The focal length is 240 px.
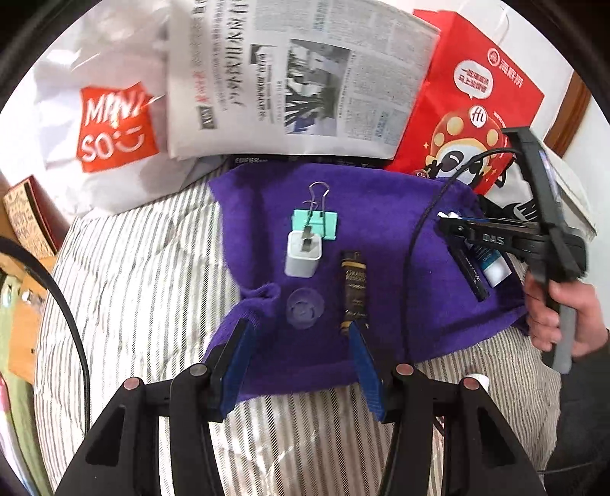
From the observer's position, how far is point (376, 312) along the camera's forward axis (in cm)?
19.2

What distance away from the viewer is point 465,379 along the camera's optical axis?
0.209 ft

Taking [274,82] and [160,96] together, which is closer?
[160,96]

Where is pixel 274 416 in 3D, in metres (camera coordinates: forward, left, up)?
(0.140, 0.019, -0.108)

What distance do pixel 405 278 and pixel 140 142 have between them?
10.72 inches

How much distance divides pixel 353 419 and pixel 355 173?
0.245m

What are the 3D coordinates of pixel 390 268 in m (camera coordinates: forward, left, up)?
(0.219, -0.089, -0.004)

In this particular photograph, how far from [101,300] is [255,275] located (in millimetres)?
159

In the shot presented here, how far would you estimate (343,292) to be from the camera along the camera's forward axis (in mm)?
190

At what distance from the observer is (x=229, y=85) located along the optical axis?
143 mm

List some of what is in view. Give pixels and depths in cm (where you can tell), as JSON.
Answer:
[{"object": "clear suction cup", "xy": [305, 306]}, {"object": "red panda bag", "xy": [469, 103], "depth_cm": 18.7}, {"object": "white charger plug", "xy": [303, 253], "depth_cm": 17.9}, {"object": "newspaper", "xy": [297, 76], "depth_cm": 17.0}, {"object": "teal binder clip", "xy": [317, 221]}, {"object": "purple cloth", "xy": [381, 213], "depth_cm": 26.1}]

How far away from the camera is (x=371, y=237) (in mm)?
237

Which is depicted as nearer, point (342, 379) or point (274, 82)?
point (342, 379)

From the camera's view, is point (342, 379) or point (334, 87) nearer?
point (342, 379)

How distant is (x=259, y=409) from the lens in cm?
14.2

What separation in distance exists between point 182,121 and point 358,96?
7.13 inches

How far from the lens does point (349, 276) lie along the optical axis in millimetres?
195

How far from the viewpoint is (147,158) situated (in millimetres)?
161
